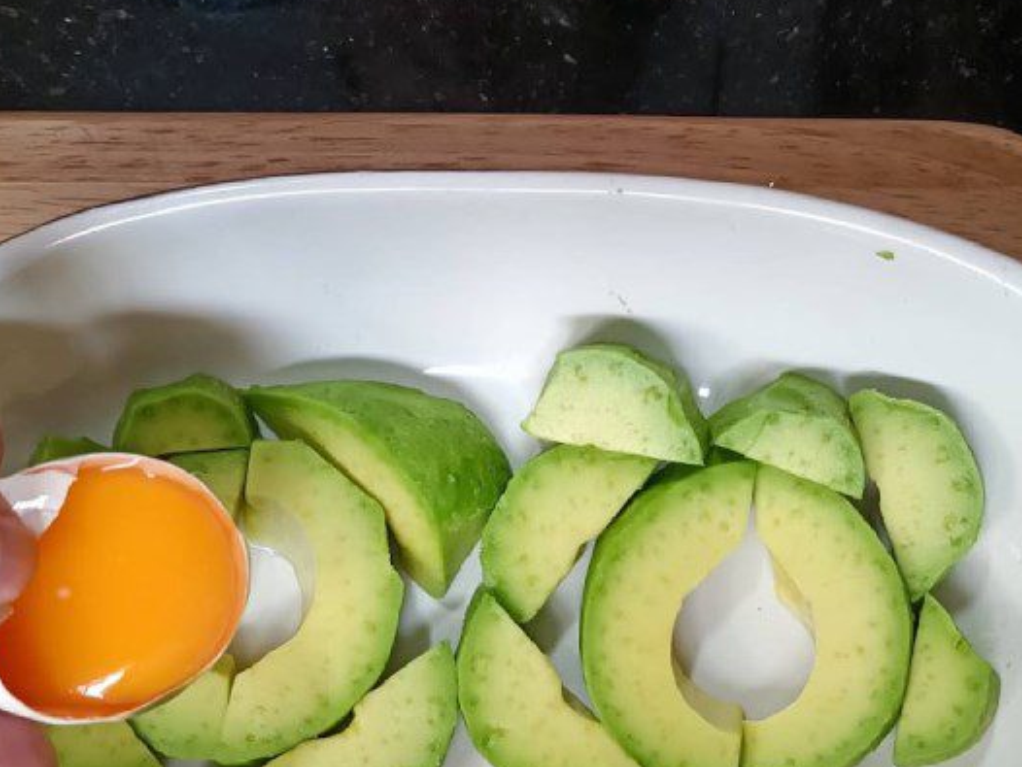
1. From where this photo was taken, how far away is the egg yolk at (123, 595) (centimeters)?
From where the picture was taken, the egg yolk at (123, 595) is about 34.6 centimeters away.
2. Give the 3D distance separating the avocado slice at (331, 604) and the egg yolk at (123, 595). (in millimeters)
Straight-line distance, the avocado slice at (331, 604) to the egg yolk at (123, 595): 40 millimeters.
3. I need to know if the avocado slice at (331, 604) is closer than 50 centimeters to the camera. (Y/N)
Y
